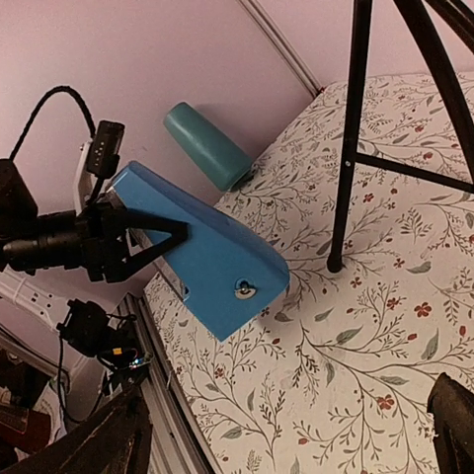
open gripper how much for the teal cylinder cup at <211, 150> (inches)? ~3.3 inches.
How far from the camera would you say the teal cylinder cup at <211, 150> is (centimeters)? ~67.6 centimeters.
